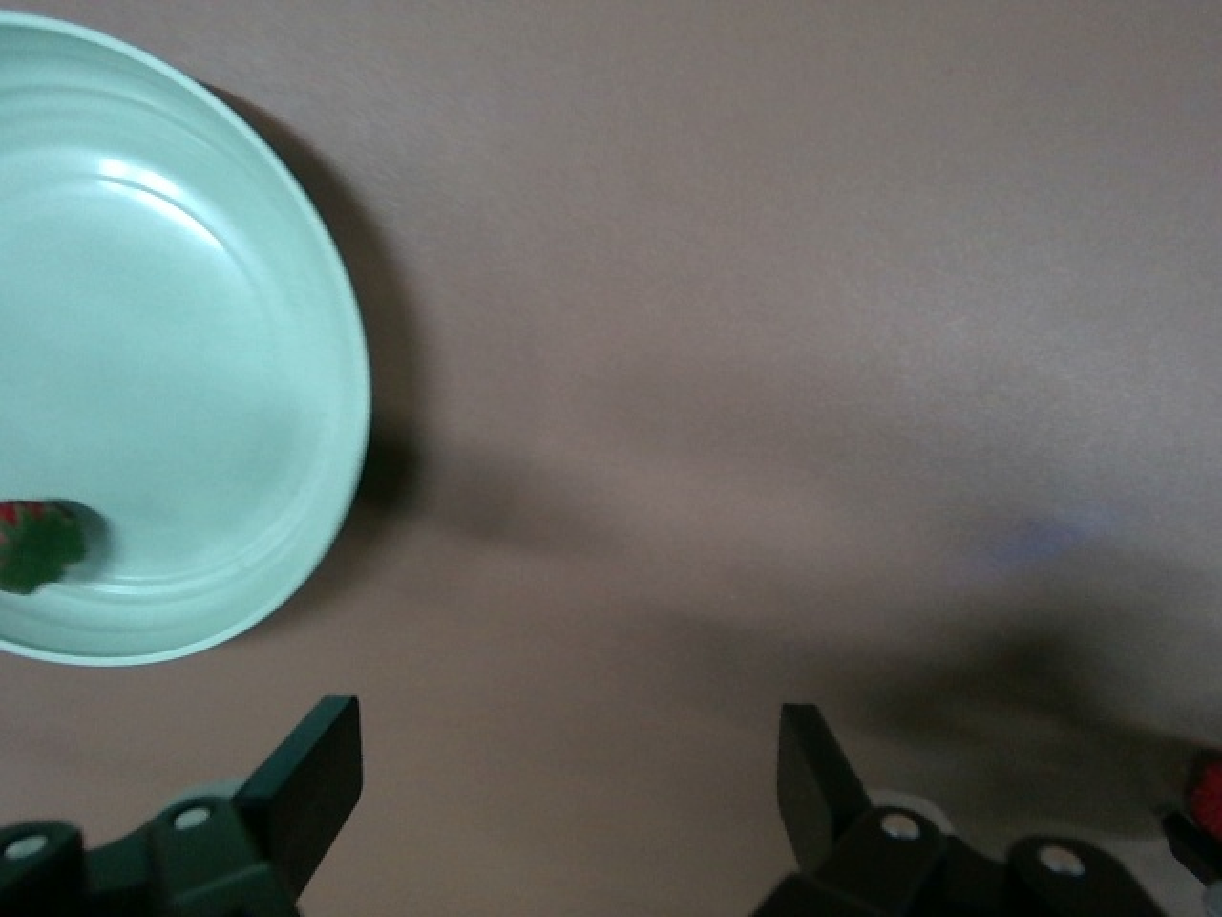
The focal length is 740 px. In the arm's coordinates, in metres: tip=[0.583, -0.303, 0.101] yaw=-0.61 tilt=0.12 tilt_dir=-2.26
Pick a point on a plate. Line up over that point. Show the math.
Plate: pixel (184, 363)
Where the gripper would land: (591, 578)
Offset right in the picture ≈ -0.134 m
Offset up in the picture ≈ 0.081 m
Picture right, in the arm's axes = (cos(yaw), sin(yaw)) = (cos(-0.61), sin(-0.61)) = (0.820, -0.573)
Picture up, in the arm's axes = (-sin(yaw), cos(yaw)) = (0.573, 0.820)
Move = offset right × picture right + offset up × picture up = -0.134 × (0.820, -0.573) + 0.081 × (0.573, 0.820) = (-0.063, 0.143) m
Target = tip + move = (0.583, -0.303) + (-0.063, 0.143) = (0.520, -0.160) m
Distance to move = √((-0.063)² + 0.143²) = 0.156 m
Lined up to begin with (within 0.02 m)? 0.156 ≥ 0.02, so no
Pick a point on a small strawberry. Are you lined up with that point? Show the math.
Small strawberry: pixel (41, 530)
Where the gripper would land: (591, 578)
Offset right in the picture ≈ -0.186 m
Offset up in the picture ≈ 0.026 m
Picture right, in the arm's axes = (cos(yaw), sin(yaw)) = (cos(-0.61), sin(-0.61)) = (0.820, -0.573)
Picture up, in the arm's axes = (-sin(yaw), cos(yaw)) = (0.573, 0.820)
Move = offset right × picture right + offset up × picture up = -0.186 × (0.820, -0.573) + 0.026 × (0.573, 0.820) = (-0.138, 0.128) m
Target = tip + move = (0.583, -0.303) + (-0.138, 0.128) = (0.445, -0.175) m
Distance to move = √((-0.138)² + 0.128²) = 0.188 m
Lined up (within 0.02 m)? 0.188 ≥ 0.02, so no
